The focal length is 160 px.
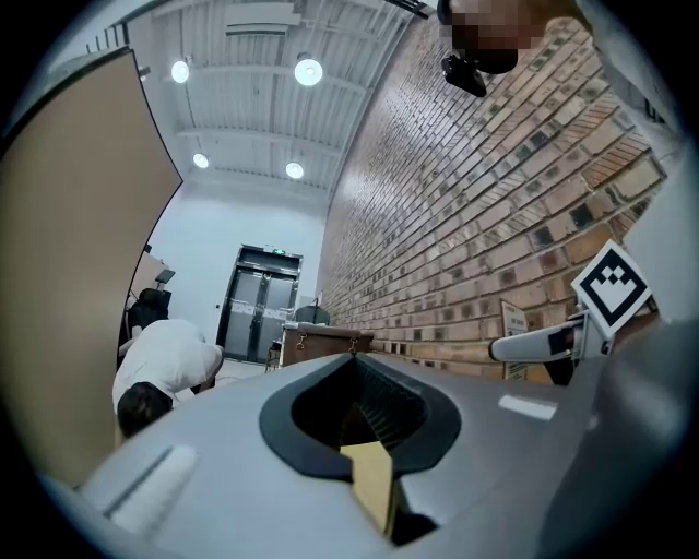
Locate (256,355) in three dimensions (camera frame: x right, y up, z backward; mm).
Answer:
(-2515, -2081, -3804)

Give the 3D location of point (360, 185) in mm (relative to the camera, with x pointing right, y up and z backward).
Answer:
(128, 1145, -1878)

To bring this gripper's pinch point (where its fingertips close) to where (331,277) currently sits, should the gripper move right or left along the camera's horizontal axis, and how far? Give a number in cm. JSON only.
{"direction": "left", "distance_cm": 31.4}

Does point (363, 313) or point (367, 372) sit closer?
point (367, 372)

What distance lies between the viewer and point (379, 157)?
140.3 centimetres

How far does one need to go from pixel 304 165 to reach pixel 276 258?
319.1 centimetres

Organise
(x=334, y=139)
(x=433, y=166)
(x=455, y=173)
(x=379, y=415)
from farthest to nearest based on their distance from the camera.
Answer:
1. (x=334, y=139)
2. (x=433, y=166)
3. (x=455, y=173)
4. (x=379, y=415)

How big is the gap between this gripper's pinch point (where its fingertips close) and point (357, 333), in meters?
0.649

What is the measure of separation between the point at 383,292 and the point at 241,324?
4486 mm

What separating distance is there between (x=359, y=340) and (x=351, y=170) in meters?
3.098

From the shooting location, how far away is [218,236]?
415.7 cm

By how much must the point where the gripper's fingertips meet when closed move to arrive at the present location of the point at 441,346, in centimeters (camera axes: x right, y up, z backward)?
(29.9, -18.0, -38.0)

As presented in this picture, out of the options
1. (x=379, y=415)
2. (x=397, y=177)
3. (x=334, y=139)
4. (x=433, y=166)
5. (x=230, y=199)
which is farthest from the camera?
(x=230, y=199)

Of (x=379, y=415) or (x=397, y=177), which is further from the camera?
(x=397, y=177)

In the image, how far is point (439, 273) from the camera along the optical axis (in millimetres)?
567

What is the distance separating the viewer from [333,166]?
15.487ft

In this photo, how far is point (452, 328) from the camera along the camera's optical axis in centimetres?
46.7

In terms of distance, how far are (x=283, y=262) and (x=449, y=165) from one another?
484.1cm

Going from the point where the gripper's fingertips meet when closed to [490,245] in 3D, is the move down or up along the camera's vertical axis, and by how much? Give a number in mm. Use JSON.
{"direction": "up", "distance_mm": 146}

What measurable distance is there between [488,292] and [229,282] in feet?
17.013

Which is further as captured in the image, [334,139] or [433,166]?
[334,139]

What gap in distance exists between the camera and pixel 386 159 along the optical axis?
1.232 metres

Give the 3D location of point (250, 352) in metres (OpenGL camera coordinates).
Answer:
(-2.661, -1.995, -3.783)

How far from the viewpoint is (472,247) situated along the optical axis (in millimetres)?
444

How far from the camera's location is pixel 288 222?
5.052m

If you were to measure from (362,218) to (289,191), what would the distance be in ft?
16.584

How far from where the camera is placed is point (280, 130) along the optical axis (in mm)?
3511
